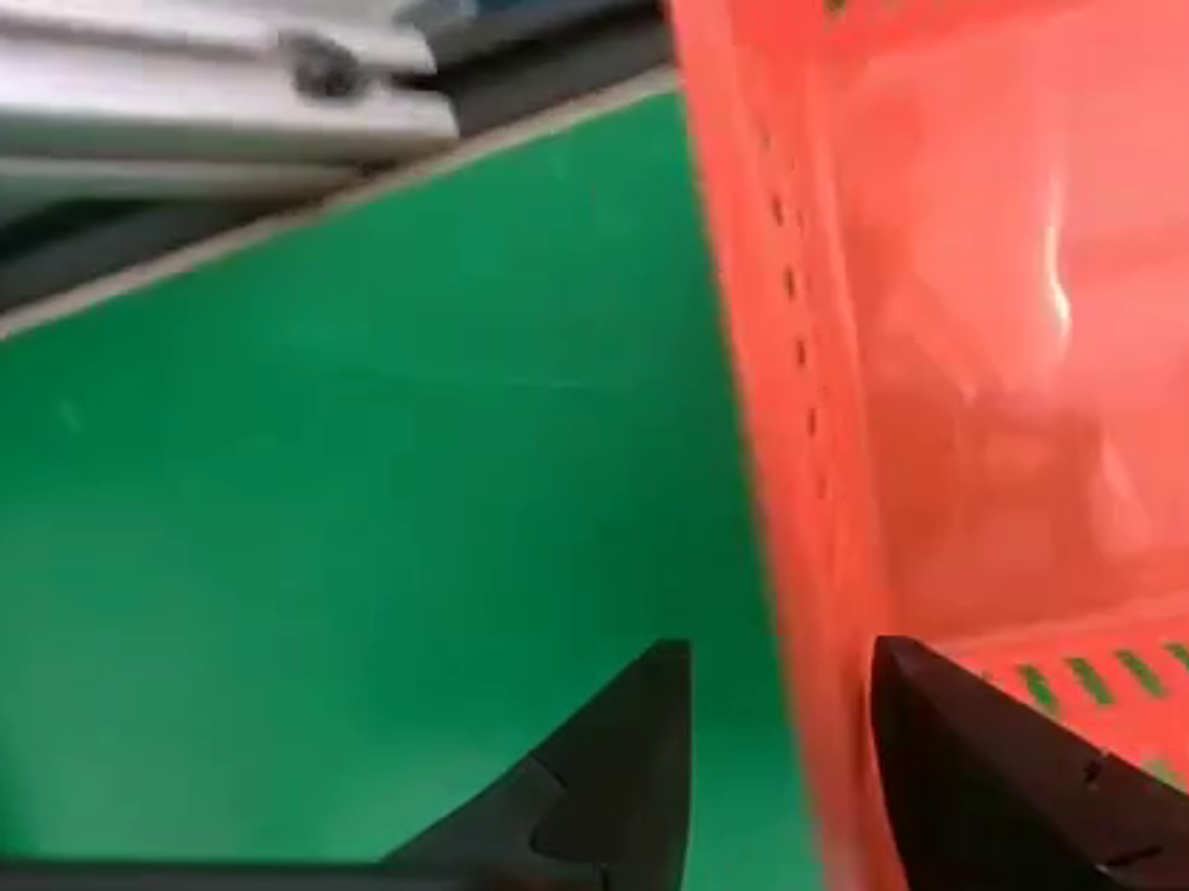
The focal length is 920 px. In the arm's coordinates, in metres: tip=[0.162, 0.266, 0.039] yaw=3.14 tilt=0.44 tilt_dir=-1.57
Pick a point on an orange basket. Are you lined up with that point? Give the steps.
Orange basket: pixel (1156, 245)
Spot straight below the gripper: (759, 656)
Gap right in the image ≈ 0.062 m
Gap up in the image ≈ 0.063 m
Image right, in the arm's axes = (cos(yaw), sin(yaw)) = (cos(3.14), sin(3.14)) = (-1.000, 0.002)
Image up, in the arm's axes = (-sin(yaw), cos(yaw)) = (-0.002, -1.000)
Move = gap right × image right + gap up × image up = 0.062 × (-1.000, 0.002) + 0.063 × (-0.002, -1.000) = (-0.062, -0.063) m
Goal = tip + move = (0.162, 0.266) + (-0.062, -0.063) = (0.100, 0.203) m
Length of the move = √((-0.062)² + (-0.063)²) = 0.088 m
Lined up (within 0.02 m)? 0.088 ≥ 0.02, so no
